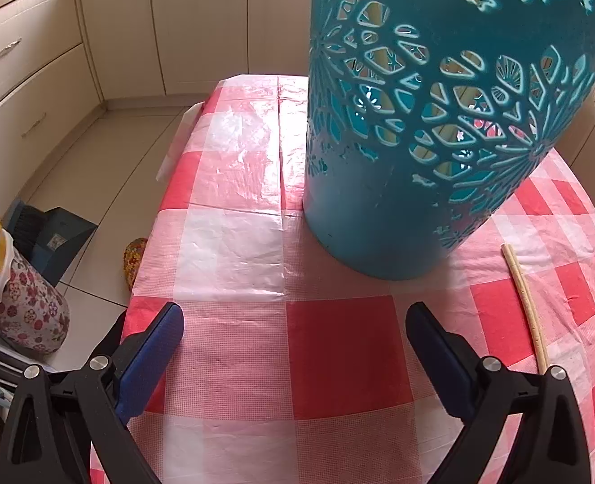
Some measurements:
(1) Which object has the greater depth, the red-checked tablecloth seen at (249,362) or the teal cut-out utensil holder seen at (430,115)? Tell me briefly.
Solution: Farther: the red-checked tablecloth
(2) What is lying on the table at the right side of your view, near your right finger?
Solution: It is a thin, light brown stick.
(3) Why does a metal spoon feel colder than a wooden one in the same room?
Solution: Metal conducts heat away from your hand faster than wood does.
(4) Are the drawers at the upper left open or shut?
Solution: They are shut.
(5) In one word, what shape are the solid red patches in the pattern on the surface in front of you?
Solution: Square
